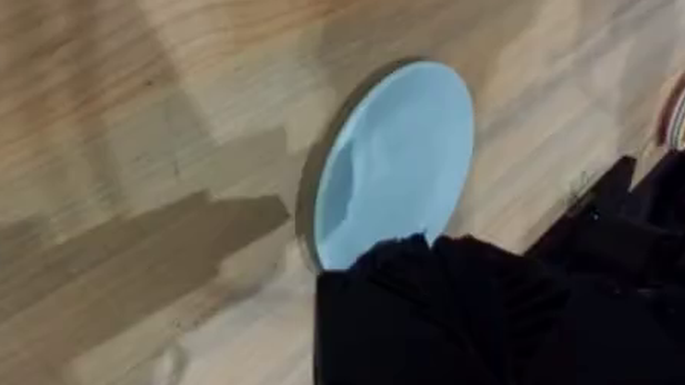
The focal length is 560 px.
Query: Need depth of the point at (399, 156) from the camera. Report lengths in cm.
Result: 26.6 cm.
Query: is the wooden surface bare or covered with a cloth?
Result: bare, no cloth on it
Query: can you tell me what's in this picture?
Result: a pale, smooth oval object sits on a light wooden surface, with dark gripper parts at the bottom right and part of a striped round item at the right edge.
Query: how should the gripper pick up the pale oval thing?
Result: gently, by its rim or edge
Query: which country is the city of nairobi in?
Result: kenya
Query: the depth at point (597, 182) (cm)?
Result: 51.3 cm.
